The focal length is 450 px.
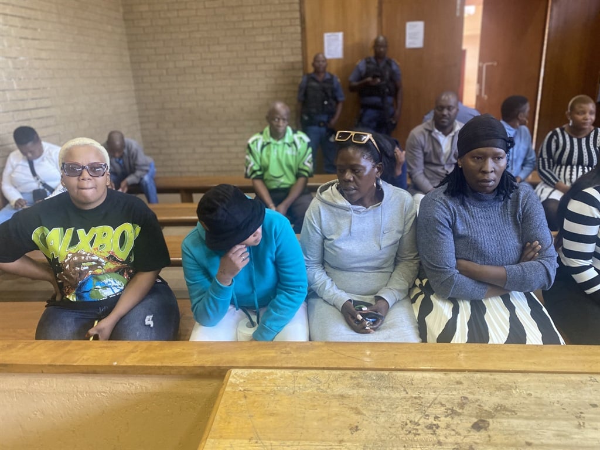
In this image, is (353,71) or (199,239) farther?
(353,71)

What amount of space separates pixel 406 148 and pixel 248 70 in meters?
3.48

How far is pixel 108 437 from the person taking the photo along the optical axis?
54.7 inches

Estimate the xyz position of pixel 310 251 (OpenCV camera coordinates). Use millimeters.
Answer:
(46, 121, 2037)

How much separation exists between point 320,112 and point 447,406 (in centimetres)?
521

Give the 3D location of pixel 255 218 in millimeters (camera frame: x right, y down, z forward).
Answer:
(-160, -22, 1622)

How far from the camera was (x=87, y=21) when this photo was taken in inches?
216

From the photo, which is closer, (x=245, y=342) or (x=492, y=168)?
(x=245, y=342)

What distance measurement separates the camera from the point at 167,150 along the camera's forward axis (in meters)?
6.83

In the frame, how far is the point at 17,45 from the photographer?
4.30m

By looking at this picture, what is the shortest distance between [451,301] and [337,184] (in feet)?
2.33

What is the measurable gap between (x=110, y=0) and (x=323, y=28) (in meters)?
2.87

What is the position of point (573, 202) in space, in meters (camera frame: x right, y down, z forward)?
(1.13, -0.09, 1.85)

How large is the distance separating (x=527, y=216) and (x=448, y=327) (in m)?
0.54

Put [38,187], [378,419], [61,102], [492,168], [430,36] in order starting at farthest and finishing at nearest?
[430,36] → [61,102] → [38,187] → [492,168] → [378,419]

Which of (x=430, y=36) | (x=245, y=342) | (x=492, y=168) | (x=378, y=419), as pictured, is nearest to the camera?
(x=378, y=419)

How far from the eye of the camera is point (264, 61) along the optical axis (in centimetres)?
623

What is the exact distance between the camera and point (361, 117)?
6035 mm

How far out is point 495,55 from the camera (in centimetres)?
645

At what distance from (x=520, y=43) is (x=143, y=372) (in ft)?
21.5

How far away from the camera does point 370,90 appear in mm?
5844

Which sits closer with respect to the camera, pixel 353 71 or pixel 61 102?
pixel 61 102

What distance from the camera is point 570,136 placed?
3.33 m
